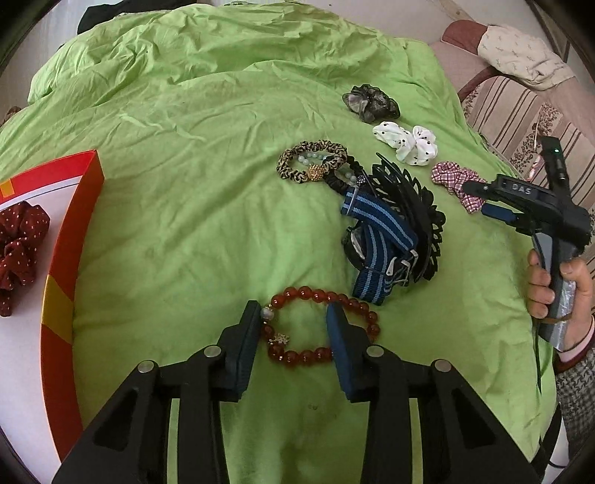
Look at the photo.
Q1. From pixel [253, 62], how far is pixel [311, 340] (cm)? Round it.
A1. 44 centimetres

Q2. Let me know the depth of pixel [311, 340]. Use cm. Round it.
A2. 11 centimetres

Q3. If I'm looking through this camera, how far away is pixel [422, 82] (cm)? Round it.
A3. 35 centimetres

Q4. What's the camera's distance to pixel [212, 87] (cm)? Round it.
A4. 26 centimetres

Q5. From where this photo was taken, how far away is pixel [253, 62] (cm)? Round it.
A5. 31 centimetres

